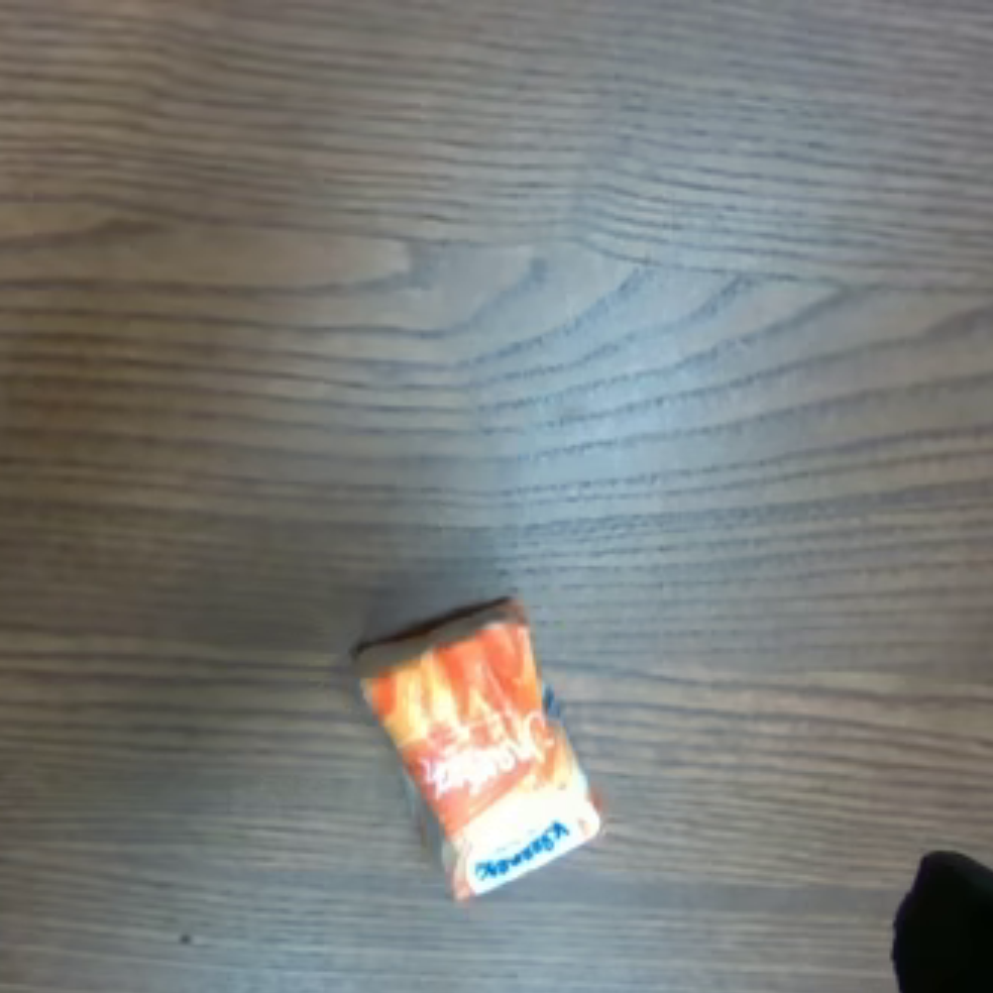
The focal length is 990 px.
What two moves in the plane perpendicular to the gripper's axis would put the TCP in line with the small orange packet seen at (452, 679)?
0.8 centimetres right, 8.2 centimetres down

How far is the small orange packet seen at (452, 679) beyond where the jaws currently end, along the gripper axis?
16.0 centimetres

